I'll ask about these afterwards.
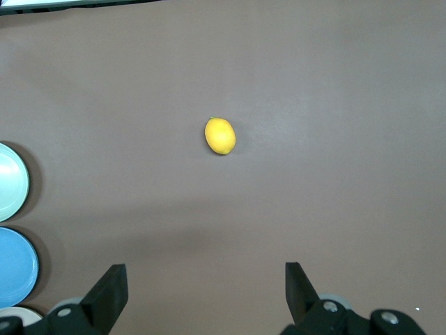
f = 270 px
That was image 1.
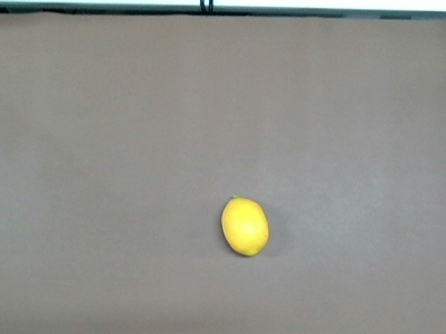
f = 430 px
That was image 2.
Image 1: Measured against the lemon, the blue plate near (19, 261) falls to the left in the image.
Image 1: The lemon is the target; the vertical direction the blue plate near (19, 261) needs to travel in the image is up.
